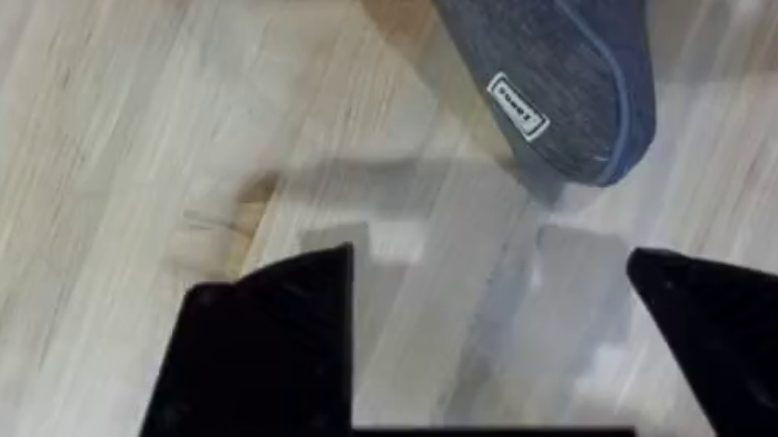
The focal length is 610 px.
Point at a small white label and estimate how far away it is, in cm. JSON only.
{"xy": [532, 123], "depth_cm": 31.7}
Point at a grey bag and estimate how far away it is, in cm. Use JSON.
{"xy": [544, 12], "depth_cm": 27.6}
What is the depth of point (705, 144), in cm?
34.7
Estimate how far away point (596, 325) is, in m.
0.349
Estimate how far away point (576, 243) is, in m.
0.351
